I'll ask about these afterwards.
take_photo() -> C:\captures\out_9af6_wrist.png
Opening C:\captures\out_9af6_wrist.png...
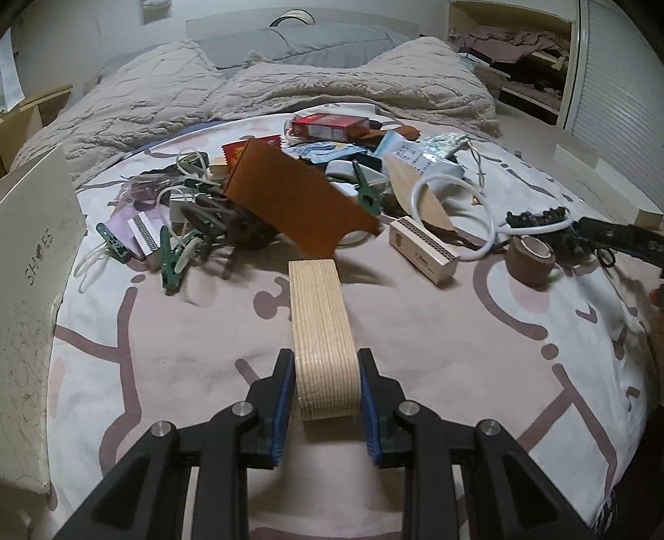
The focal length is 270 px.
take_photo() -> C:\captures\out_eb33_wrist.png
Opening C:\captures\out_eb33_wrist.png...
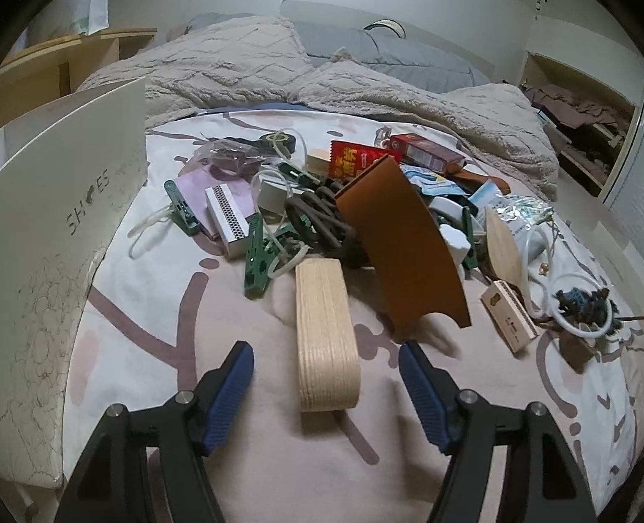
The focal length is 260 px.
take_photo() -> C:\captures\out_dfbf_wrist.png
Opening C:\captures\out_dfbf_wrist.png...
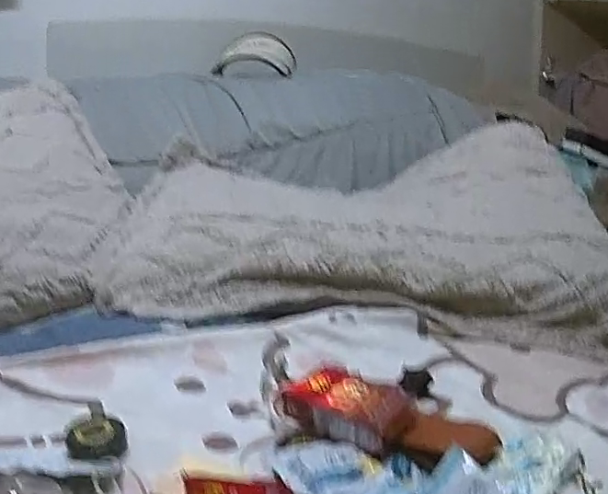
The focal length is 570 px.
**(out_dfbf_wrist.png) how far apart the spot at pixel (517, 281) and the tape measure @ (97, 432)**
47.3 centimetres.

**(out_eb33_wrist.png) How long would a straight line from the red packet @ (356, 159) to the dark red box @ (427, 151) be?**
12.1 centimetres.

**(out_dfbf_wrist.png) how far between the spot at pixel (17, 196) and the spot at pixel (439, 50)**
121.8 centimetres.

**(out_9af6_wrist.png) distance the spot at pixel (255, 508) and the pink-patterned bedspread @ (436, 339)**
13.0 centimetres.

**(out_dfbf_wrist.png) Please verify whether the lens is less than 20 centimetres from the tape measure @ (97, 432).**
No.

